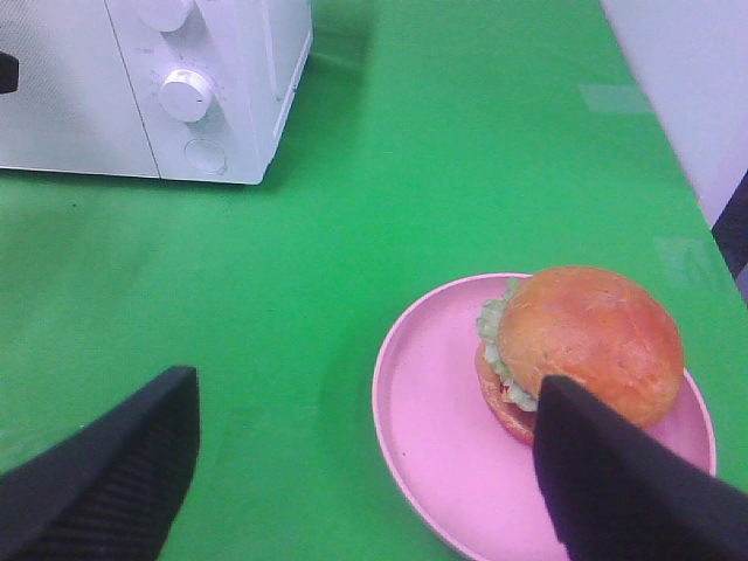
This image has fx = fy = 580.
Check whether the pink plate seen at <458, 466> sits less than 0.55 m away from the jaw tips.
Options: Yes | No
Yes

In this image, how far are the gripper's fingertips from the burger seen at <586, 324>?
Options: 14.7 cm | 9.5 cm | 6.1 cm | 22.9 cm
22.9 cm

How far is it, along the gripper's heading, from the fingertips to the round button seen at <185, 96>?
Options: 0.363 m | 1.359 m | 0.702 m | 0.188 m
0.363 m

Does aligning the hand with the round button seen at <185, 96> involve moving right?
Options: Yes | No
No

